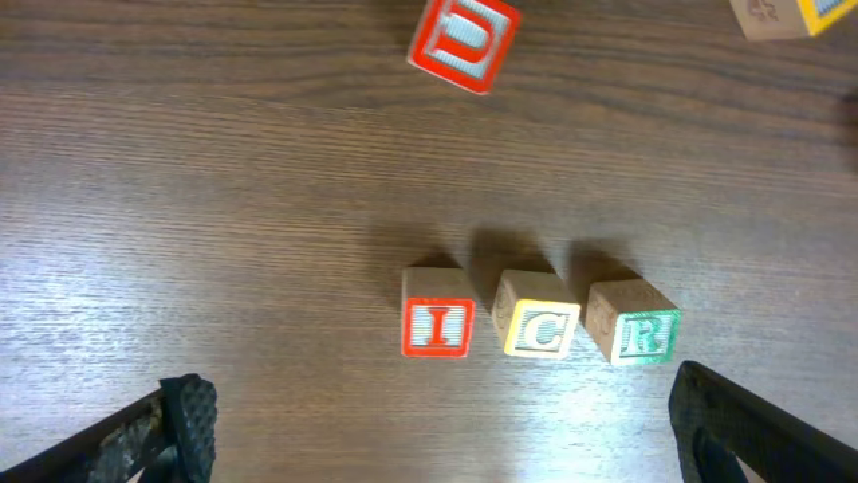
How far do I shift left or right to line up with the block at (538, 309) (centimeters)? Digits only. Count right as positive. Answer: 4.9
What's the fingertip-to-target distance if the target is the cube at (439, 297) (centimeters)? Digits only. Answer: 9.4
Tell me whether the jaws would still fall short of the block at (538, 309) once pushed 15 centimetres along their axis. Answer: No
